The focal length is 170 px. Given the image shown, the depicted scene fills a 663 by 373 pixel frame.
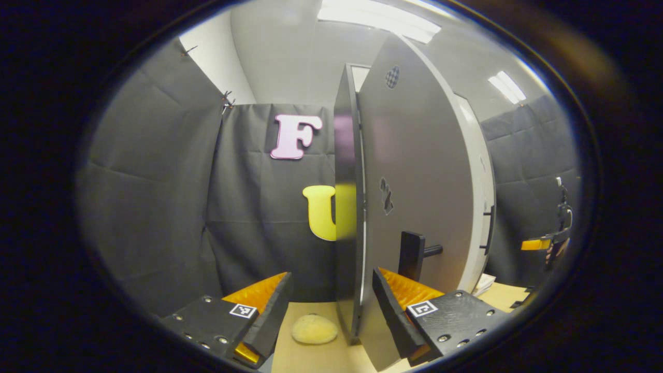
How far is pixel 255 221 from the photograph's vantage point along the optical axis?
755 mm

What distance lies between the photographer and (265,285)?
10.5 centimetres

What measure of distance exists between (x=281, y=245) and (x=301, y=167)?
0.486 meters

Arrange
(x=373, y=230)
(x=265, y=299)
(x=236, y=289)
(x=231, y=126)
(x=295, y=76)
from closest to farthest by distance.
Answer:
(x=265, y=299)
(x=373, y=230)
(x=236, y=289)
(x=231, y=126)
(x=295, y=76)

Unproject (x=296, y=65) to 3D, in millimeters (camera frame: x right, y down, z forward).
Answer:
(-460, -1900, 1601)

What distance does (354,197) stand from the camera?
356 mm

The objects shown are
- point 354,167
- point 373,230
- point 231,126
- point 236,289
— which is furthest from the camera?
point 231,126

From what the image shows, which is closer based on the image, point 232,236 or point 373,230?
point 373,230

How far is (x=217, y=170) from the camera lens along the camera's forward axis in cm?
74.4

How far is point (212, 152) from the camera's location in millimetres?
735

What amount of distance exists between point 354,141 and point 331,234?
2.041ft

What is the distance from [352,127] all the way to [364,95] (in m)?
0.109

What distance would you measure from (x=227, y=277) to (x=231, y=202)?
0.456 meters

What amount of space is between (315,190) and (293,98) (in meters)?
2.378

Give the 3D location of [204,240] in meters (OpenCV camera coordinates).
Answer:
(-0.608, 0.281, 0.595)

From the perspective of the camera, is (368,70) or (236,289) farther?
(236,289)

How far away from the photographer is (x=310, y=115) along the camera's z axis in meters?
0.995

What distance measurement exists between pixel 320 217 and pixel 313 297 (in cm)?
54.0

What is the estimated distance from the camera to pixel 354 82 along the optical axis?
384 millimetres

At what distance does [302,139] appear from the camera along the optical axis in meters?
0.931

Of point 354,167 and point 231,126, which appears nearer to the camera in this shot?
point 354,167

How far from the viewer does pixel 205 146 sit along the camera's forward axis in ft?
2.233

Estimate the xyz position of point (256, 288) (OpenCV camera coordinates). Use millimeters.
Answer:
(-58, 88, 97)
